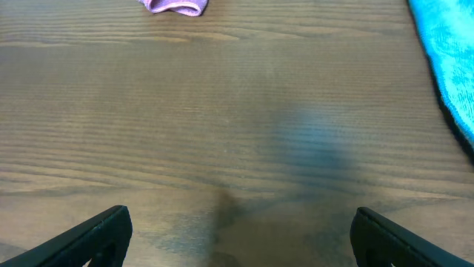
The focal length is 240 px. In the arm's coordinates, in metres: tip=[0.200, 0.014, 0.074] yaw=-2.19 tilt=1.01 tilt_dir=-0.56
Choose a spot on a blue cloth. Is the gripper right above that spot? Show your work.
Blue cloth: pixel (443, 15)
Going straight down, the gripper lands at: (247, 245)
Error right in the picture ≈ 0.215 m
Error up in the picture ≈ 0.226 m
Picture right, in the arm's axes = (cos(yaw), sin(yaw)) = (cos(-2.19), sin(-2.19)) = (-0.580, -0.814)
Picture up, in the arm's axes = (-sin(yaw), cos(yaw)) = (0.814, -0.580)
Move = error right * picture right + error up * picture up = 0.215 * (-0.580, -0.814) + 0.226 * (0.814, -0.580) = (0.059, -0.306) m
Goal = tip + move = (0.200, 0.014) + (0.059, -0.306) = (0.259, -0.292) m
Length of the move = sqrt(0.059^2 + (-0.306)^2) = 0.312 m
Lined up (within 0.02 m)? 0.312 >= 0.02, so no
